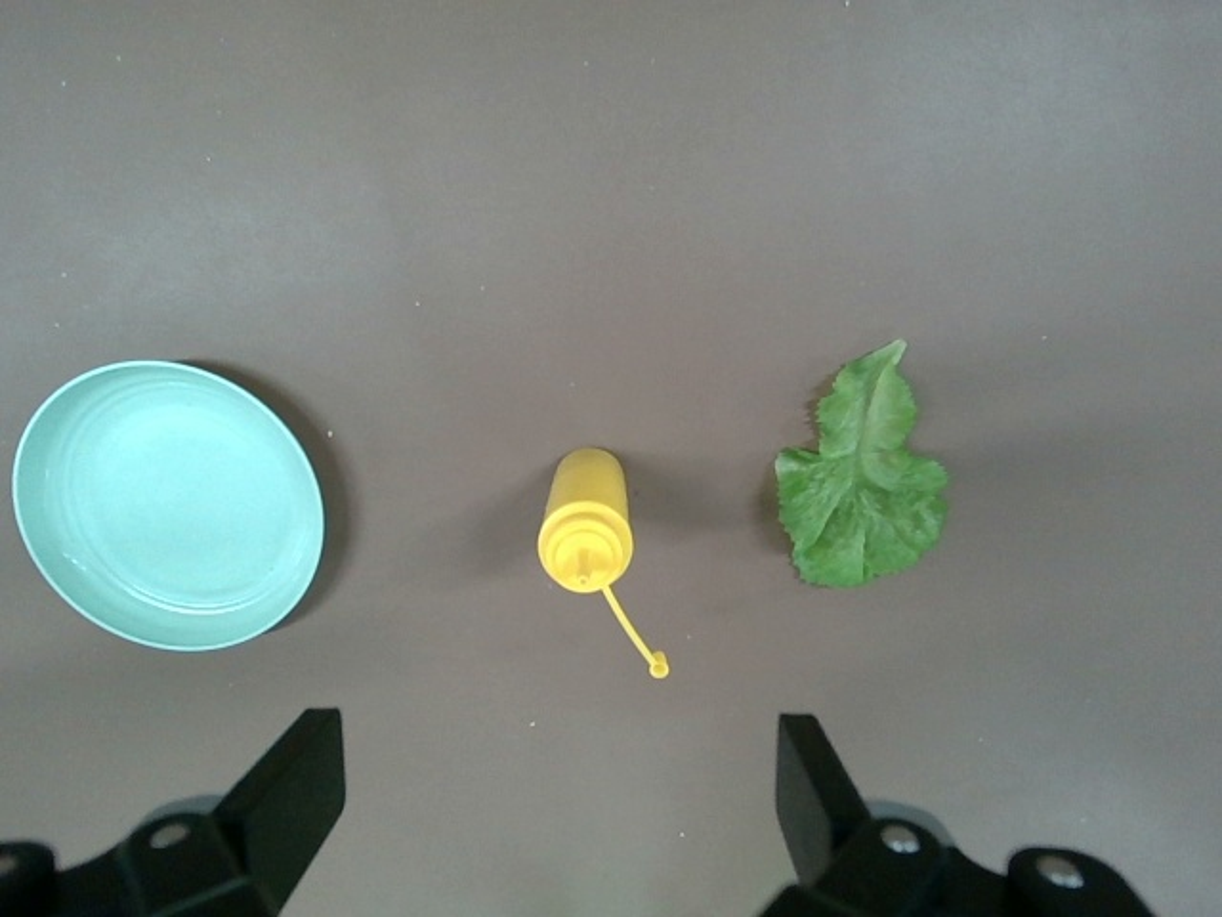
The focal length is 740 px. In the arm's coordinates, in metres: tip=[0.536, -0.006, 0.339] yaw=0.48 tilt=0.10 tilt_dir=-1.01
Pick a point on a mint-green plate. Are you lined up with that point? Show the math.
Mint-green plate: at (167, 501)
Going straight down, the gripper lands at: (590, 443)
Offset right in the image: about -0.288 m
Offset up in the image: about -0.035 m
Image right, in the arm's axes = (cos(yaw), sin(yaw)) = (cos(0.48), sin(0.48)) = (0.887, 0.462)
Image up, in the arm's axes = (-sin(yaw), cos(yaw)) = (-0.462, 0.887)
Move = offset right * image right + offset up * image up = -0.288 * (0.887, 0.462) + (-0.035) * (-0.462, 0.887) = (-0.239, -0.164) m
Target = tip + move = (0.536, -0.006) + (-0.239, -0.164) = (0.297, -0.170) m
Distance to move = sqrt((-0.239)^2 + (-0.164)^2) = 0.290 m
Lined up (within 0.02 m)? 0.290 >= 0.02, so no
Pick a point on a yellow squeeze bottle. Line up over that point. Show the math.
Yellow squeeze bottle: at (587, 533)
Going straight down, the gripper lands at: (590, 443)
Offset right in the image: about 0.000 m
Offset up in the image: about -0.016 m
Image right, in the arm's axes = (cos(yaw), sin(yaw)) = (cos(0.48), sin(0.48)) = (0.887, 0.462)
Image up, in the arm's axes = (-sin(yaw), cos(yaw)) = (-0.462, 0.887)
Move = offset right * image right + offset up * image up = 0.000 * (0.887, 0.462) + (-0.016) * (-0.462, 0.887) = (0.007, -0.014) m
Target = tip + move = (0.536, -0.006) + (0.007, -0.014) = (0.543, -0.020) m
Distance to move = sqrt(0.007^2 + (-0.014)^2) = 0.016 m
Lined up before moving (within 0.02 m)? 0.016 < 0.02, so yes
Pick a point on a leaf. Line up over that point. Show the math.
Leaf: at (863, 507)
Going straight down, the gripper lands at: (590, 443)
Offset right in the image: about 0.185 m
Offset up in the image: about -0.046 m
Image right, in the arm's axes = (cos(yaw), sin(yaw)) = (cos(0.48), sin(0.48)) = (0.887, 0.462)
Image up, in the arm's axes = (-sin(yaw), cos(yaw)) = (-0.462, 0.887)
Move = offset right * image right + offset up * image up = 0.185 * (0.887, 0.462) + (-0.046) * (-0.462, 0.887) = (0.185, 0.045) m
Target = tip + move = (0.536, -0.006) + (0.185, 0.045) = (0.721, 0.039) m
Distance to move = sqrt(0.185^2 + 0.045^2) = 0.190 m
Lined up before moving (within 0.02 m)? 0.190 >= 0.02, so no
